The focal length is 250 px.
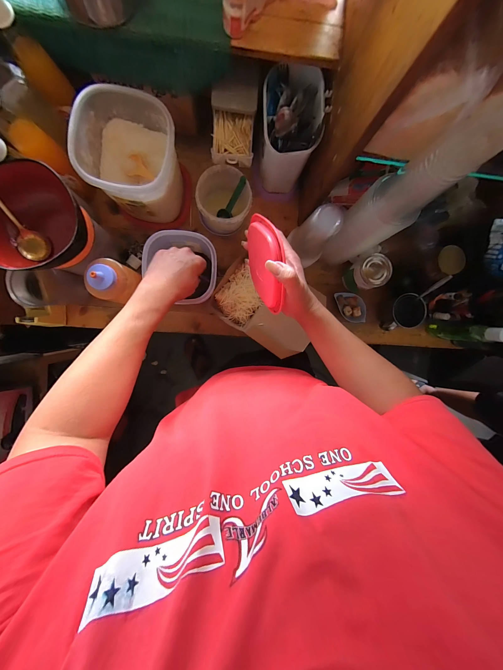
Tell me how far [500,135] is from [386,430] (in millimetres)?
411

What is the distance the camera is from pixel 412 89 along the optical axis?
277mm

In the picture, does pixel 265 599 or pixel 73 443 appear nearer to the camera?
pixel 265 599

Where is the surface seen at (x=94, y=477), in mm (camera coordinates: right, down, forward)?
(-168, 154, 264)

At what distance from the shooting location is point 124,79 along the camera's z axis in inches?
18.39

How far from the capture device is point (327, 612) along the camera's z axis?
143 millimetres

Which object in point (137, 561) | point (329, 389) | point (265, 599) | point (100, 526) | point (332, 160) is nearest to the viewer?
point (265, 599)

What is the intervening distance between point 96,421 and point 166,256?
0.267m

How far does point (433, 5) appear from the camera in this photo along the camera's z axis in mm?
218

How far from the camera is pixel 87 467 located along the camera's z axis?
267mm

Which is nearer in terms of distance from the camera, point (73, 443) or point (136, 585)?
point (136, 585)

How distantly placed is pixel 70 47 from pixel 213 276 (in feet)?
1.482

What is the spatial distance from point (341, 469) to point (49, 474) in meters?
0.277

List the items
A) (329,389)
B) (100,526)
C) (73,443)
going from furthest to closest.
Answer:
(329,389) → (73,443) → (100,526)

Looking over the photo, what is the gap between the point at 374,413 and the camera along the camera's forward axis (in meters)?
0.292

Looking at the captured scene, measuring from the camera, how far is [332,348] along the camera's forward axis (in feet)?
1.279

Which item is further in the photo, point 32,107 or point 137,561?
point 32,107

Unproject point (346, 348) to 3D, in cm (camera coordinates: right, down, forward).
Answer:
(14.7, 2.0, 38.2)

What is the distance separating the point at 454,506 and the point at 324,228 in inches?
16.88

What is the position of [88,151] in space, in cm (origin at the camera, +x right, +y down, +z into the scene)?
(-29.8, -33.6, 45.0)

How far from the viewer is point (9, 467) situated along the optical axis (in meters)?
0.237

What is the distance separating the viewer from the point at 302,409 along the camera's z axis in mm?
324

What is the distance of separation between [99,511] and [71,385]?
0.510 feet
